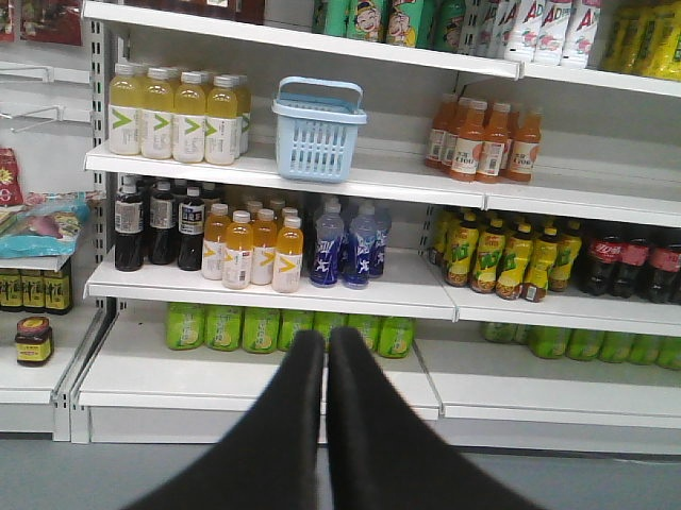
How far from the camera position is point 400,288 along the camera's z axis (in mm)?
1384

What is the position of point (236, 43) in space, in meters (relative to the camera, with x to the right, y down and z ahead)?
(-0.236, -0.500, 1.371)

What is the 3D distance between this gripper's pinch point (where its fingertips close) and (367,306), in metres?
1.180

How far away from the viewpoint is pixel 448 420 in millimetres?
1363

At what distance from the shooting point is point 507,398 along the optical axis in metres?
1.406

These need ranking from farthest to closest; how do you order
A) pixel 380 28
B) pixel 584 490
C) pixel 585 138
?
pixel 585 138, pixel 584 490, pixel 380 28

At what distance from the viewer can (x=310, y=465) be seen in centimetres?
7.2

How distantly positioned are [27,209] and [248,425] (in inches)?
57.85

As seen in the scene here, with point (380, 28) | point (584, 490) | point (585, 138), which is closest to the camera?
point (380, 28)

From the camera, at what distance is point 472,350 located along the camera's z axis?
5.280 ft

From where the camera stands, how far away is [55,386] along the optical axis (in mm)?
1215

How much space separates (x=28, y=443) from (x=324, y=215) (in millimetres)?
888

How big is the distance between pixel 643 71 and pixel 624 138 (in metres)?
0.314

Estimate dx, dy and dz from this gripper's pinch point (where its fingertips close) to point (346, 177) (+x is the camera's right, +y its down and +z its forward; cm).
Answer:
(4.1, -15.5, 102.5)

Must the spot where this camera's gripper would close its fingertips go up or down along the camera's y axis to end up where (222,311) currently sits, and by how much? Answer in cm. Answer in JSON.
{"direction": "down", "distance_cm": 17.3}

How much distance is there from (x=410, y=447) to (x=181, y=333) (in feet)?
4.613

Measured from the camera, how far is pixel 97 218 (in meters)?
1.449

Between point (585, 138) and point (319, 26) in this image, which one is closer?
point (319, 26)

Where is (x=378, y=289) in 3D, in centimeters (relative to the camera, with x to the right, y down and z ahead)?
(13.1, 14.2, 135.9)

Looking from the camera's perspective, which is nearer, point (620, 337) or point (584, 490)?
point (584, 490)

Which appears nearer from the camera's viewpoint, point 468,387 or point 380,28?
point 380,28

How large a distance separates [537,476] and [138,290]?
3.636 feet

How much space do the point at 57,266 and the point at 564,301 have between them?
4.139ft

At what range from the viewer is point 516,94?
1491 mm

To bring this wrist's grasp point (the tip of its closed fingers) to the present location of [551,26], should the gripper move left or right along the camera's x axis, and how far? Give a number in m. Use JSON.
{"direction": "right", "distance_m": 0.498}

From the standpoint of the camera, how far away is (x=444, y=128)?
138.3cm

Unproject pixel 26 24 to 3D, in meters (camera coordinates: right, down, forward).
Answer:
(-0.714, -0.500, 1.252)
